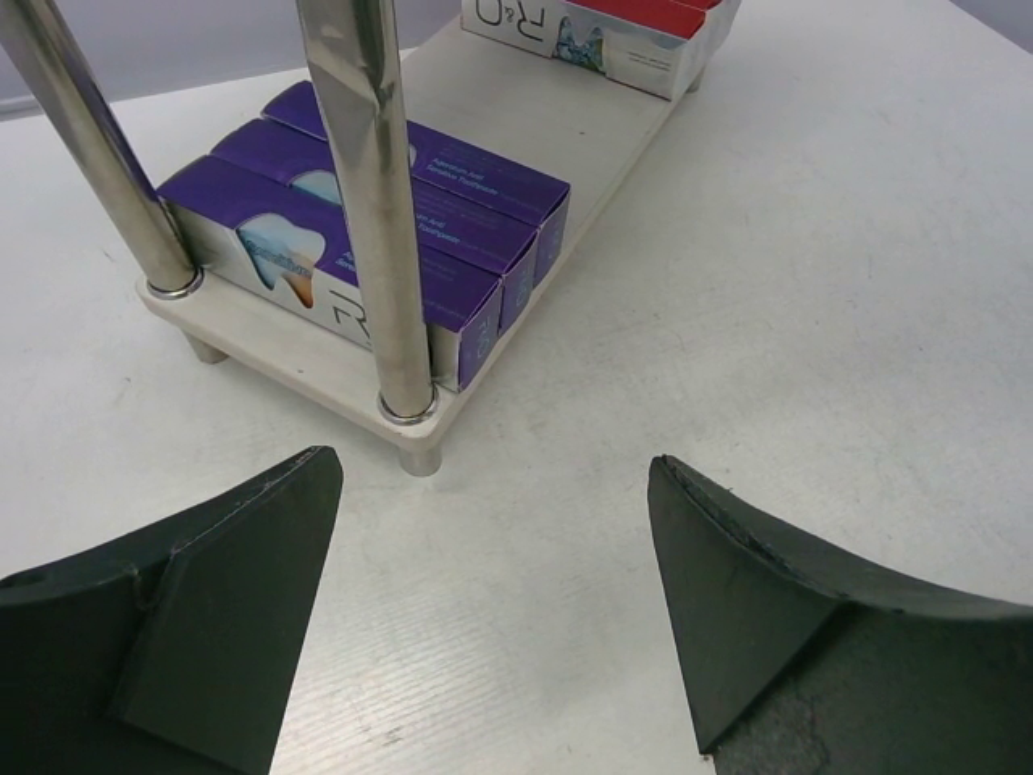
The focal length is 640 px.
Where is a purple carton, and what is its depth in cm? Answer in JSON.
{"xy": [263, 234], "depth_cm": 31.2}
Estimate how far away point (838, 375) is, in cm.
42.3
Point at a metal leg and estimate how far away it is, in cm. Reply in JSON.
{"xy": [41, 47], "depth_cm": 23.9}
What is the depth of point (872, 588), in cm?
7.5
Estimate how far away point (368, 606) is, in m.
0.33
